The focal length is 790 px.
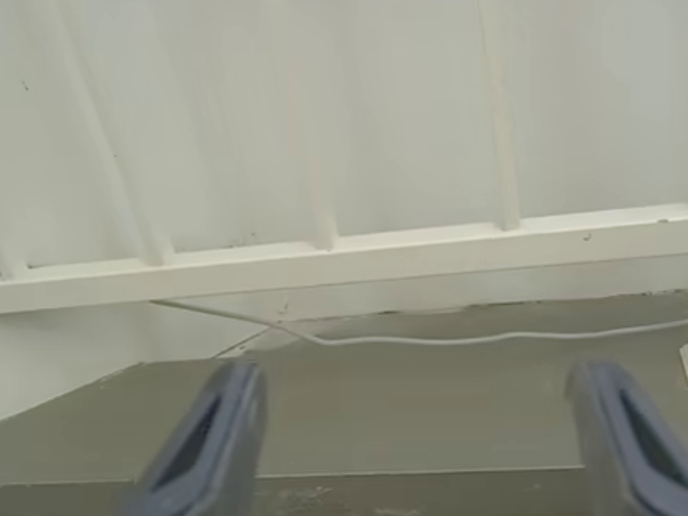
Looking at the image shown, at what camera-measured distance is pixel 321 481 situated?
77.9 cm

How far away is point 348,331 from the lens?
1.056 metres

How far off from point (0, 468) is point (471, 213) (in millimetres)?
651

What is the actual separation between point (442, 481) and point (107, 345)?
537 mm

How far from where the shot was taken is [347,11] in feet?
3.106

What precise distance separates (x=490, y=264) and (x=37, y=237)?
1.806 feet

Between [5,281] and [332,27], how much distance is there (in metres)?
0.487

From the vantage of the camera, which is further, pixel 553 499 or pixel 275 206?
pixel 275 206

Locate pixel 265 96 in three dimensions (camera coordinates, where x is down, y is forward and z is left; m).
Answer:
(-0.201, 1.010, 0.094)

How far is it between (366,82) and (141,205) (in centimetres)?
31.5

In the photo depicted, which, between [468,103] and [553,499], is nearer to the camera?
[553,499]

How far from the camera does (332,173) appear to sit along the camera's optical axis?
3.393 feet

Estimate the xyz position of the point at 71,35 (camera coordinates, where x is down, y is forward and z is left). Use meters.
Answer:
(-0.212, 0.783, 0.259)

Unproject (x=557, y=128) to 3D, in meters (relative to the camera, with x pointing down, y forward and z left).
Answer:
(-0.156, 0.951, -0.263)

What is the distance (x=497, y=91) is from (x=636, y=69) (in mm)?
275

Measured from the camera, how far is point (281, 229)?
3.551 feet

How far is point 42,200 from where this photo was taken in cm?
97.0

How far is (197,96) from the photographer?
1034mm

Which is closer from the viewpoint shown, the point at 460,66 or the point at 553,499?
the point at 553,499

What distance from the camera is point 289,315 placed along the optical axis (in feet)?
3.613

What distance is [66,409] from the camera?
1.013 metres
